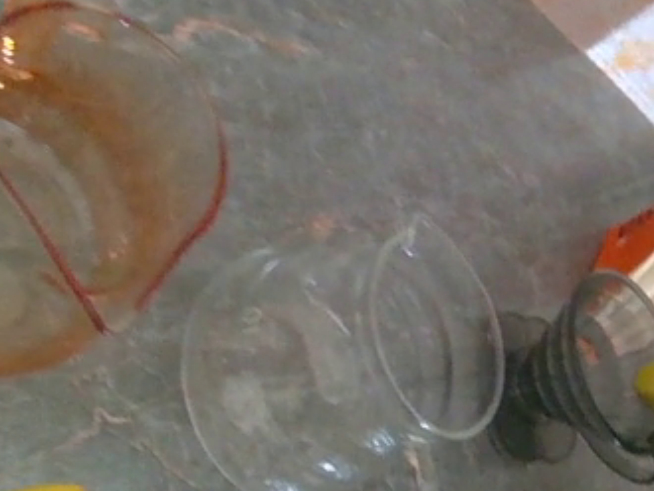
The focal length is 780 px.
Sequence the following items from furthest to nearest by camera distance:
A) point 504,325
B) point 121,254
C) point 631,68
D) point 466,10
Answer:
point 631,68 > point 466,10 > point 504,325 > point 121,254

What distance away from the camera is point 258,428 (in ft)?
1.061

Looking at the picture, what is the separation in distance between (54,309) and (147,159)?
7.1 centimetres

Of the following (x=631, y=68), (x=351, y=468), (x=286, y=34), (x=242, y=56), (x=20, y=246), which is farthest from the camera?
(x=631, y=68)

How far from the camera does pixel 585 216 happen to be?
25.32 inches

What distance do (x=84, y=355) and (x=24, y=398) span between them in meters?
0.026

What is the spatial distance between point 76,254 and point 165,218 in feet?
0.114

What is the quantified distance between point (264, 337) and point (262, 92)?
0.429 ft

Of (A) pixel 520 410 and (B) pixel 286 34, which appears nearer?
(B) pixel 286 34

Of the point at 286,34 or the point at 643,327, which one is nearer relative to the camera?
the point at 286,34

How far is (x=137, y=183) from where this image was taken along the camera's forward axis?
1.053 ft

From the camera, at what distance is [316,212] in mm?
400

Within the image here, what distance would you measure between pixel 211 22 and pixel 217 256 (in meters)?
0.121

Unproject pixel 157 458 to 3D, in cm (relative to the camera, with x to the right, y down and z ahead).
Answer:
(-6.1, 7.8, 29.7)

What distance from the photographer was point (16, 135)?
0.976ft

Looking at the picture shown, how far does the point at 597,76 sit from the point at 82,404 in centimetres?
65.6

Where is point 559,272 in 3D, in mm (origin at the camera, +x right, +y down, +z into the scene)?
(177, 20, 576)

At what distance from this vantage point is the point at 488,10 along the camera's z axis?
24.66 inches

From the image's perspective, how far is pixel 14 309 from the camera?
27.6cm

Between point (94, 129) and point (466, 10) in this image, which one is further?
point (466, 10)

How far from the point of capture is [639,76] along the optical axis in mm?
804

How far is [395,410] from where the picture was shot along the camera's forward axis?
0.262 meters

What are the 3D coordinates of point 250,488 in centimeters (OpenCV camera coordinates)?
(-2.9, 9.4, 31.2)
